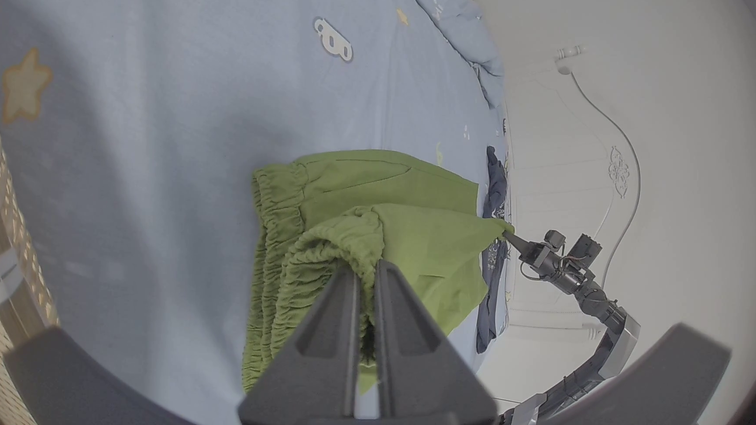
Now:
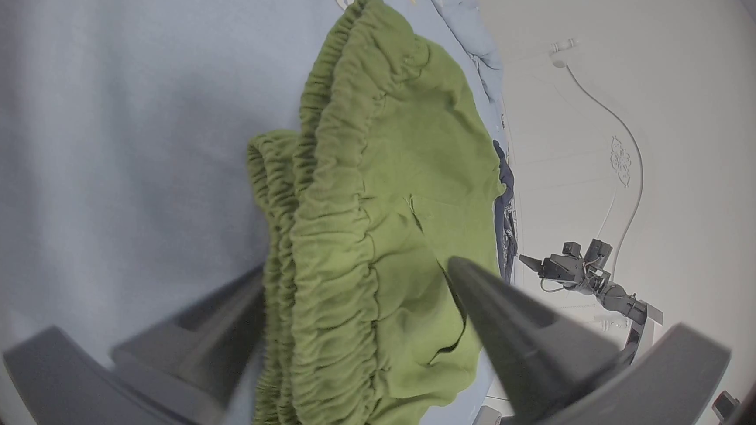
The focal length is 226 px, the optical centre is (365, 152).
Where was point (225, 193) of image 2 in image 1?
[238, 204]
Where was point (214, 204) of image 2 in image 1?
[232, 211]
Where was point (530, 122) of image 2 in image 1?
[531, 128]
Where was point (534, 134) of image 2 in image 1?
[534, 139]
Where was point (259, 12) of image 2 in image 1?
[258, 72]
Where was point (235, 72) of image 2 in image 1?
[243, 123]
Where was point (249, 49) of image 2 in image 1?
[252, 104]
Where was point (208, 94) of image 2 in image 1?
[226, 141]
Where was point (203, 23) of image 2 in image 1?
[219, 89]
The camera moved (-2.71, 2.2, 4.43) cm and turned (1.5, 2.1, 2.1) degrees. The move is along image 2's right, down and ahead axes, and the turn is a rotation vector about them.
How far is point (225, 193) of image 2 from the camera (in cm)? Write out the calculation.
In image 1: (238, 204)
Lens distortion: too large to triangulate
Estimated depth ≈ 7.4 cm
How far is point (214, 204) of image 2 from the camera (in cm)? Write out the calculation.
In image 1: (232, 211)
Lens distortion: too large to triangulate
Estimated depth ≈ 7.1 cm
